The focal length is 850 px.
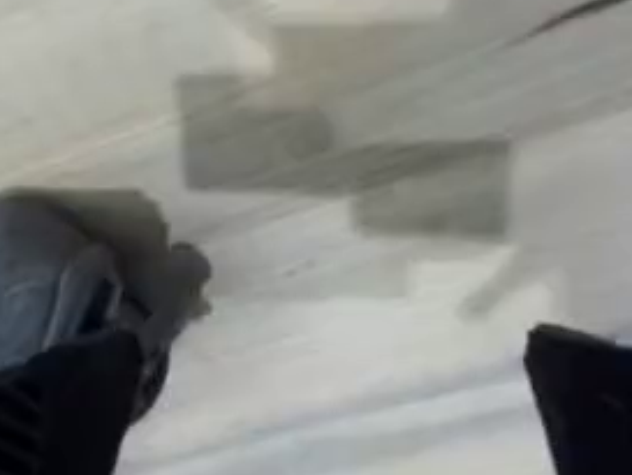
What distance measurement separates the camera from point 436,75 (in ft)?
0.85

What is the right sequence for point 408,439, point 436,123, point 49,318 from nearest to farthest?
1. point 49,318
2. point 436,123
3. point 408,439

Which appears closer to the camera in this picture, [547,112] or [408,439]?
[547,112]

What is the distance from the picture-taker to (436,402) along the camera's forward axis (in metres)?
0.32

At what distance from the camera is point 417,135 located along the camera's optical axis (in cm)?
27.0

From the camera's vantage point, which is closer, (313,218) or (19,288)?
(19,288)

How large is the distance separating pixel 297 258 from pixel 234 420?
8.0cm

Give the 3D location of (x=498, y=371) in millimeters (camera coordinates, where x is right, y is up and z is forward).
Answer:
(67, -50, 309)

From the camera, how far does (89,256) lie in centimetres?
25.9

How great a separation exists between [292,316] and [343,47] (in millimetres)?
100

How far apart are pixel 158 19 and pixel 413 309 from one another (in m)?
0.13

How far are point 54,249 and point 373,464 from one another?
154 millimetres

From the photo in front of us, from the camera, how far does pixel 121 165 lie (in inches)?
11.31

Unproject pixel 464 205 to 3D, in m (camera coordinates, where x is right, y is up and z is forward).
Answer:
(0.049, 0.011, 0.280)

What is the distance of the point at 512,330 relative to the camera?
0.983ft

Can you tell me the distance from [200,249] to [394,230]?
69 mm

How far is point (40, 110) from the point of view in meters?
0.28

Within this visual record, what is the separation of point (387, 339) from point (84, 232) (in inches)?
4.52

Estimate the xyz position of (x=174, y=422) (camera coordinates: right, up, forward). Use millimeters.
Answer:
(-57, -75, 337)

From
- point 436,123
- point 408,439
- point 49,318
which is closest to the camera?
point 49,318

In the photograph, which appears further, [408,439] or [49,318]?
[408,439]

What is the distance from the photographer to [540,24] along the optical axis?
9.84 inches

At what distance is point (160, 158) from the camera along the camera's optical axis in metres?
0.28
